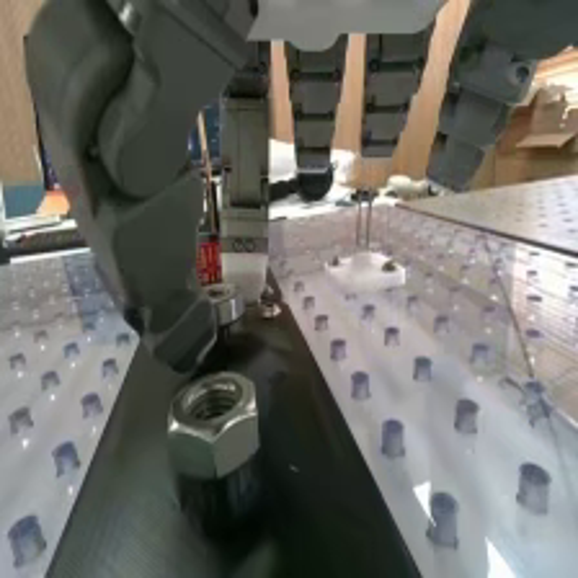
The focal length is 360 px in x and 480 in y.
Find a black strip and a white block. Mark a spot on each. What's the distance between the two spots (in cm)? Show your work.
Black strip: at (308, 496), depth ≈ 7.8 cm
White block: at (365, 272), depth ≈ 20.4 cm
Difference in the image plane ≈ 5.7 cm
Depth difference = 20.4 - 7.8 = 12.6 cm
Straight-line distance = √(difference in the image plane² + depth difference²) = √(5.7² + 12.6²) = 13.8 cm
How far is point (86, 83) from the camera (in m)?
0.061
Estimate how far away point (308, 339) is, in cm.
15.9
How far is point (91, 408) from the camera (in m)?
0.130
